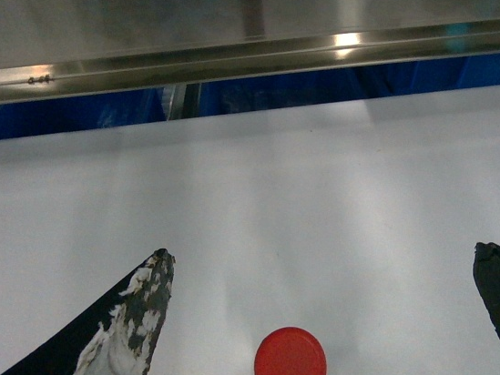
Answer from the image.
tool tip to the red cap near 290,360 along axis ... 3.9 centimetres
